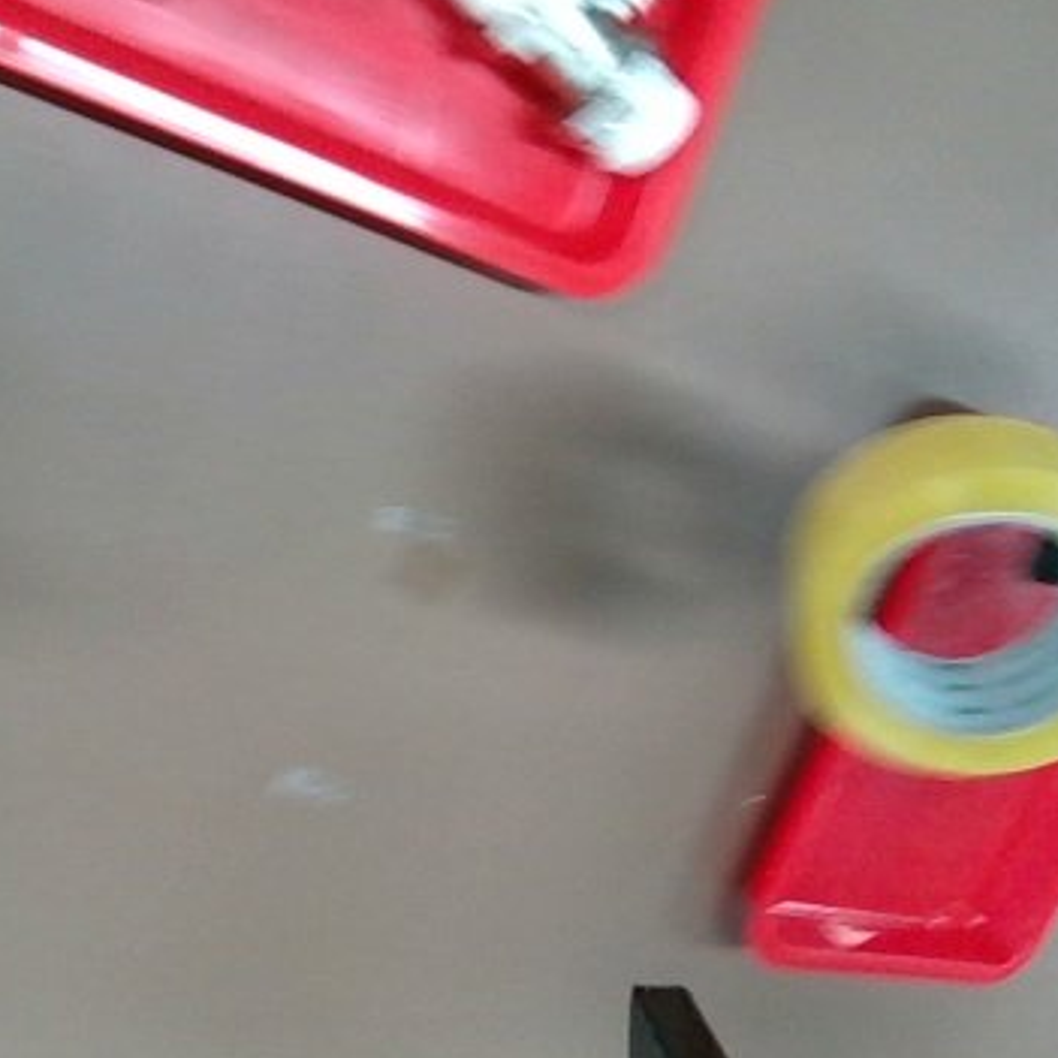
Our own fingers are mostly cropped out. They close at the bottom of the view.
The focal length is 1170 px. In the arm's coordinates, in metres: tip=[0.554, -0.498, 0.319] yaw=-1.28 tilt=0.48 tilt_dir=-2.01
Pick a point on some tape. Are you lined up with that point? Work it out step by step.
Tape: pixel (1023, 706)
Where the gripper would land: (26, 435)
Offset right in the picture: about 0.334 m
Offset up in the picture: about -0.103 m
Picture right, in the arm's axes = (cos(yaw), sin(yaw)) = (cos(-1.28), sin(-1.28)) = (0.287, -0.958)
Picture up, in the arm's axes = (-sin(yaw), cos(yaw)) = (0.958, 0.287)
Move = offset right * picture right + offset up * picture up = 0.334 * (0.287, -0.958) + (-0.103) * (0.958, 0.287) = (-0.003, -0.350) m
Target = tip + move = (0.554, -0.498) + (-0.003, -0.350) = (0.551, -0.848) m
Length of the move = sqrt((-0.003)^2 + (-0.350)^2) = 0.350 m
Lined up (within 0.02 m)? 0.350 >= 0.02, so no
